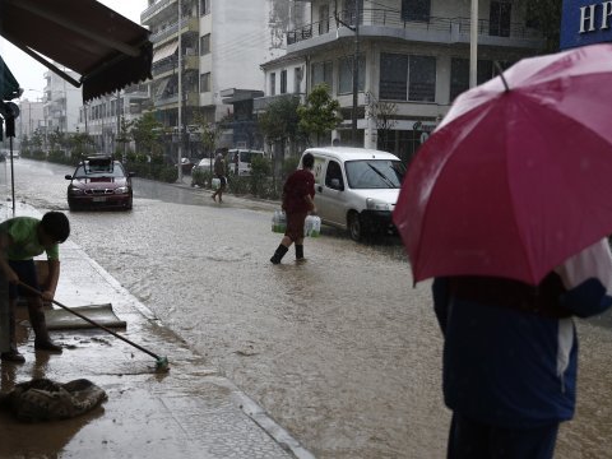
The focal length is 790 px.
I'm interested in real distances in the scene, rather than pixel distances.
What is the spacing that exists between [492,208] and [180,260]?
431 inches

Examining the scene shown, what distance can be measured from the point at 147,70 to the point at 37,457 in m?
3.93

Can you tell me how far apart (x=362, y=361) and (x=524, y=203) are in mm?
4751

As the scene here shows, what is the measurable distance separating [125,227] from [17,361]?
478 inches

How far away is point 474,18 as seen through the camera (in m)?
22.1

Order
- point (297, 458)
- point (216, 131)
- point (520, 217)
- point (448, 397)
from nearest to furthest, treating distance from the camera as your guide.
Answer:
1. point (520, 217)
2. point (448, 397)
3. point (297, 458)
4. point (216, 131)

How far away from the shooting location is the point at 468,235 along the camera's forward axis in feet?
7.76

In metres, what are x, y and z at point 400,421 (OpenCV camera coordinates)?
(0.63, 1.28, 5.24)

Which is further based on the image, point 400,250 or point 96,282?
point 400,250

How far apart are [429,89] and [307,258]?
2512 centimetres

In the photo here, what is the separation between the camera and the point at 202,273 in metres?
11.6

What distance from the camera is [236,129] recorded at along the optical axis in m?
54.3

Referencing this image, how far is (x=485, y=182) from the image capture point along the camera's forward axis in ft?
7.62

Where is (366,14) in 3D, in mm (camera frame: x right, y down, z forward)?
(2794, -9906, 36234)

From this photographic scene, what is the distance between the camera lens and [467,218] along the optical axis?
237 cm

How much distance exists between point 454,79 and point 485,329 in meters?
35.9

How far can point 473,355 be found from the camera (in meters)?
2.55

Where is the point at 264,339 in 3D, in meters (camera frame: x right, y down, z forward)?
(-0.40, 1.06, 7.62)

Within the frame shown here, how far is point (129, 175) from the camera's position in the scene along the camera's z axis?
23792 mm

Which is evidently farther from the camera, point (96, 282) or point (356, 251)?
point (356, 251)

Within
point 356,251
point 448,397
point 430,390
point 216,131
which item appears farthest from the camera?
point 216,131

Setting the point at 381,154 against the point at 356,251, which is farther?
the point at 381,154

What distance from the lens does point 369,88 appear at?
119 ft
